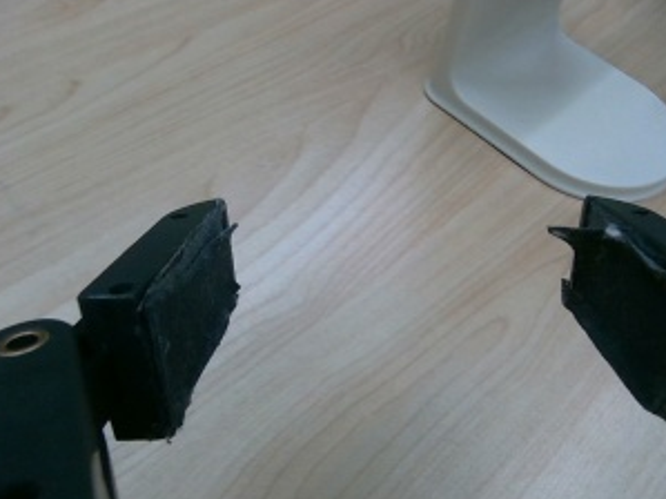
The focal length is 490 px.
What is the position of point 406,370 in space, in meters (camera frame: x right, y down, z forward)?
(0.027, 0.045, 0.177)

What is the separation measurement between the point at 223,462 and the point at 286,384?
0.031 metres

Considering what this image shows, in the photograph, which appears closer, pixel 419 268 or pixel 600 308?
pixel 600 308

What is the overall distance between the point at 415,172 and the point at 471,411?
11.3cm

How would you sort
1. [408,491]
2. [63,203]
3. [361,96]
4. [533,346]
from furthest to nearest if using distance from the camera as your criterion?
[361,96] > [63,203] > [533,346] > [408,491]

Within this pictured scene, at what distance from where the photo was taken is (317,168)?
230 mm

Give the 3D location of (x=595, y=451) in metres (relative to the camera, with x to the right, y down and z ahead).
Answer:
(0.092, 0.071, 0.163)

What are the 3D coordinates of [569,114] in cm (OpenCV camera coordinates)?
(12.5, -7.1, 24.4)

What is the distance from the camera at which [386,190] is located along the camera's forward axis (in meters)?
0.224

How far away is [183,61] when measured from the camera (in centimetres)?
26.7

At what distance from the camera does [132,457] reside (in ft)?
0.521

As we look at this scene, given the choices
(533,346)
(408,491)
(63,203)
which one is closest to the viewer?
(408,491)

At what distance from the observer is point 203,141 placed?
0.773 ft

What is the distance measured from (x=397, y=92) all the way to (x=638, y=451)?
20.1 cm

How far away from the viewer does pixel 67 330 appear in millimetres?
74

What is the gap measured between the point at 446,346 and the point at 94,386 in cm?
13.7

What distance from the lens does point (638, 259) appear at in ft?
0.265

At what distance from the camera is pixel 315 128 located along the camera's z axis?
0.801ft

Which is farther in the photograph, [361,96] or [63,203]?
[361,96]

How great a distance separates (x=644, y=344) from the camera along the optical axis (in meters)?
0.080

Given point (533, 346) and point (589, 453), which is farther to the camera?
point (533, 346)

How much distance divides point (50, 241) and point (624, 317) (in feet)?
0.667

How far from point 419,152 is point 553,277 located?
0.288 ft
